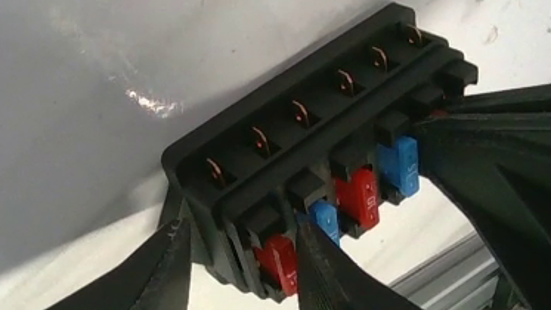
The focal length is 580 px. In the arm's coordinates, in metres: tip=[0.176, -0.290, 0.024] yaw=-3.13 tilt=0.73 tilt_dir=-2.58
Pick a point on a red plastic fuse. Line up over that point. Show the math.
Red plastic fuse: at (358, 197)
Going straight down, the gripper lands at: (218, 225)
Offset right in the image ≈ 0.032 m
Offset up in the image ≈ 0.005 m
Image right, in the arm's axes = (cos(yaw), sin(yaw)) = (cos(-3.13), sin(-3.13)) = (-1.000, -0.012)
Image up, in the arm's axes = (-sin(yaw), cos(yaw)) = (0.012, -1.000)
Move = offset right · image right + offset up · image up = 0.032 · (-1.000, -0.012) + 0.005 · (0.012, -1.000) = (-0.032, -0.005) m
Goal = tip + move = (0.176, -0.290) + (-0.032, -0.005) = (0.144, -0.295) m
Distance to move = √((-0.032)² + (-0.005)²) = 0.032 m
Lined up before moving (within 0.02 m)? 0.032 ≥ 0.02, so no
